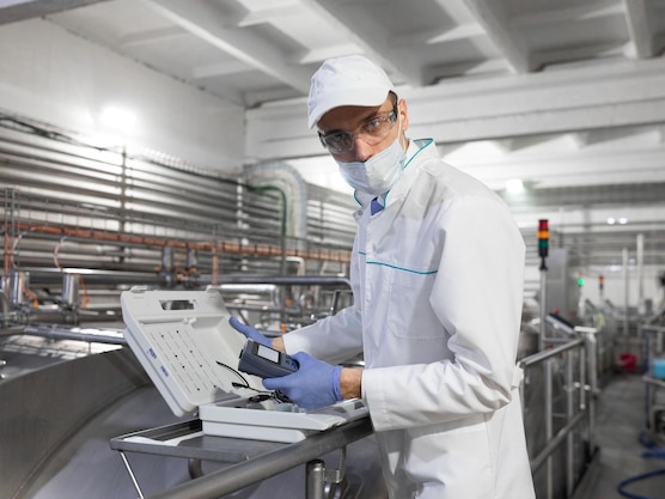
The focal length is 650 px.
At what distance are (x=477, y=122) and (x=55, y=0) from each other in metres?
3.03

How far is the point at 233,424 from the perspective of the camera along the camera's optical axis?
3.34 ft

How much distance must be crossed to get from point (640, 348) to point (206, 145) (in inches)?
241

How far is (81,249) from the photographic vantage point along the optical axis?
421 centimetres

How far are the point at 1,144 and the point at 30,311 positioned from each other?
1948 mm

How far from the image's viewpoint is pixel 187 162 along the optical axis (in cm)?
535

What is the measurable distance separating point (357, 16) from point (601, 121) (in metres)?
1.85

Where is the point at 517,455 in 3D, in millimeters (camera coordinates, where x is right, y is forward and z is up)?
(318, 1124, -354)

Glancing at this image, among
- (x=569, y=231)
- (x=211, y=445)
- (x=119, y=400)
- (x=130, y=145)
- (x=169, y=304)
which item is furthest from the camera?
(x=569, y=231)

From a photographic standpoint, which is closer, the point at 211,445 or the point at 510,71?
the point at 211,445

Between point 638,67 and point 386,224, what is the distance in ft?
13.1

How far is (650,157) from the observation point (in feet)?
20.5

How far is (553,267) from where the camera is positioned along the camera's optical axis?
596cm

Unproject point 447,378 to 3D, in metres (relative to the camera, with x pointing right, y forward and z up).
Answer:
(0.17, 0.95, -0.19)

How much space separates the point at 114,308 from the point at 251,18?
79.7 inches

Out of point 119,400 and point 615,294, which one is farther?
point 615,294

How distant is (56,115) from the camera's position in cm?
422

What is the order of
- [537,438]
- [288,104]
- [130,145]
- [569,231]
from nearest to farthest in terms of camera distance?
[537,438] → [130,145] → [288,104] → [569,231]

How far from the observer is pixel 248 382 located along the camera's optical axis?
1.24 m

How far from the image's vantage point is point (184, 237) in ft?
16.9

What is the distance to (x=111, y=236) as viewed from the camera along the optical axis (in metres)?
3.94

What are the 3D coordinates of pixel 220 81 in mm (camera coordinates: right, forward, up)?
(-956, 5595, 1432)
